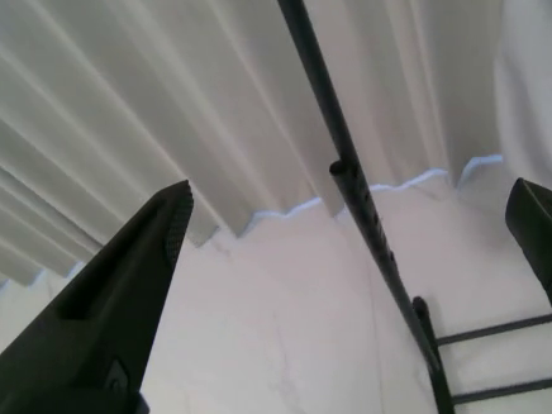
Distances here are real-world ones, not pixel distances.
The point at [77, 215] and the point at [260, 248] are 651 mm apart.
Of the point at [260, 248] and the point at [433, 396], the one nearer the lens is the point at [433, 396].
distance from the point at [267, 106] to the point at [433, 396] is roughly 857 mm
